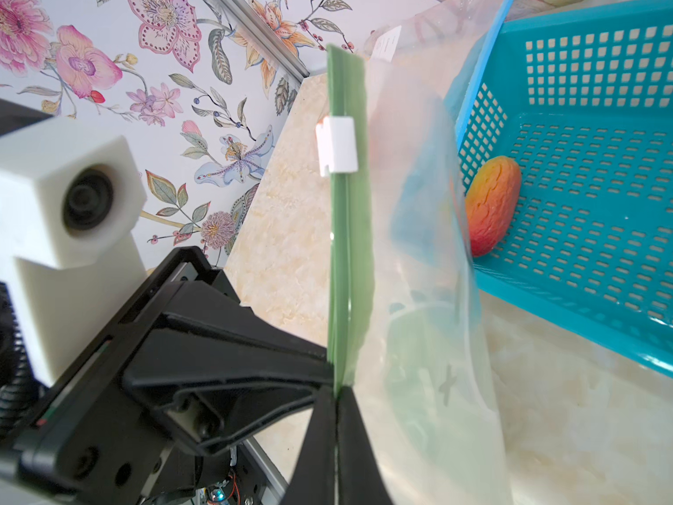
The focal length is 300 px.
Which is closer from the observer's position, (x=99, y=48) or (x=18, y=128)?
(x=18, y=128)

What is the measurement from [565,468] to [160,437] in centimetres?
32.7

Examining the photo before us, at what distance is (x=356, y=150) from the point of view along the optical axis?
0.074 meters

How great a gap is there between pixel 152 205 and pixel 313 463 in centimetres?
71.3

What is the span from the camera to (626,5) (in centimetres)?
24.0

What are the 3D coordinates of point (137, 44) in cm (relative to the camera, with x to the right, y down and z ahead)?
(-38.3, -37.4, 55.9)

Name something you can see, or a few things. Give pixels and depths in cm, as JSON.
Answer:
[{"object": "blue basket", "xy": [615, 26], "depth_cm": 25.0}]

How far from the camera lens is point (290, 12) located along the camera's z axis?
616mm

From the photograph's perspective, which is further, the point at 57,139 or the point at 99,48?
the point at 99,48

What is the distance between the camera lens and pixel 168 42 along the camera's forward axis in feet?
1.943

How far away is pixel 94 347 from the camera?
0.372 feet

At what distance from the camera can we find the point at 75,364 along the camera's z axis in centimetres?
10.9

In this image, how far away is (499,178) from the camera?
319 millimetres

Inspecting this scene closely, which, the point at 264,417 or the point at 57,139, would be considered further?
the point at 264,417

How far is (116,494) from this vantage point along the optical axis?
0.344ft

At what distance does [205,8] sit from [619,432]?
0.896 metres

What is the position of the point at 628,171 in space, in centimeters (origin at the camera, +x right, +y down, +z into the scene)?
(29.4, -7.6, 28.8)

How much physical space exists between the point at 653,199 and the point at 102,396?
0.422m
